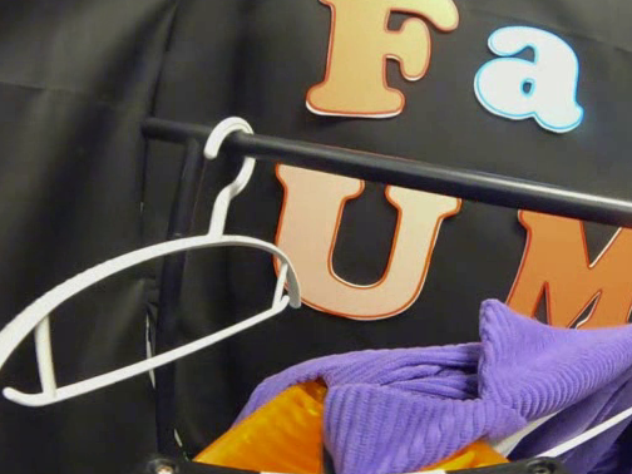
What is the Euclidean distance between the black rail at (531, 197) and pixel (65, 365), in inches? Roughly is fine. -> 28 inches
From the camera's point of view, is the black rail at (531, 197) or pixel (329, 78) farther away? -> Pixel (329, 78)
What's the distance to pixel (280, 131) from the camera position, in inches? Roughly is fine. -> 27 inches
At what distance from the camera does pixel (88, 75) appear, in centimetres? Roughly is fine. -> 54 centimetres
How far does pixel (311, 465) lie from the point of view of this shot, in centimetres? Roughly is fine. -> 9 centimetres
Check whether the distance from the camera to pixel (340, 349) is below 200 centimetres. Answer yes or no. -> Yes
